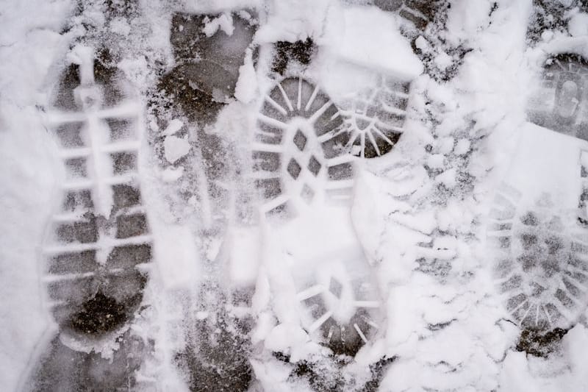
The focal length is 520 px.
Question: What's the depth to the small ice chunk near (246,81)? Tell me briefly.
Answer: The camera is 54.9 cm from the small ice chunk near (246,81).

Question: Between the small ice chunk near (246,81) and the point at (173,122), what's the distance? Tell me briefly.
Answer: Roughly 8.9 cm.

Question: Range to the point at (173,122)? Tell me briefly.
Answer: Approximately 55.5 cm.

